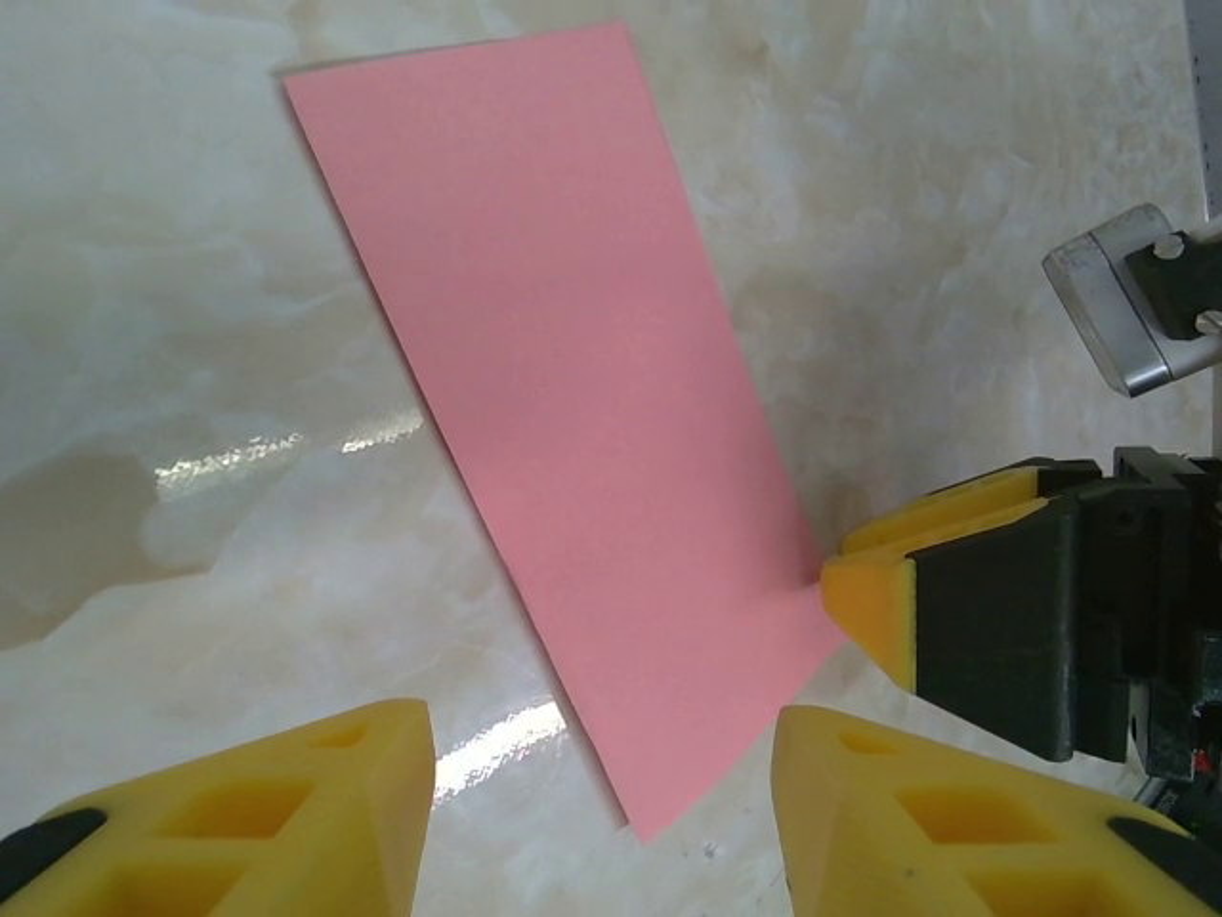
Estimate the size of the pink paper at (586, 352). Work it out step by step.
Real size ~ 19.7 cm
Endpoints: (451, 51), (758, 734)
Apparent size = sqrt((758 - 451)**2 + (734 - 51)**2) = 749 px
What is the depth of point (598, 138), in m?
0.190
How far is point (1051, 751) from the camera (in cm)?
16.8
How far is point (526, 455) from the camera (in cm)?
17.7
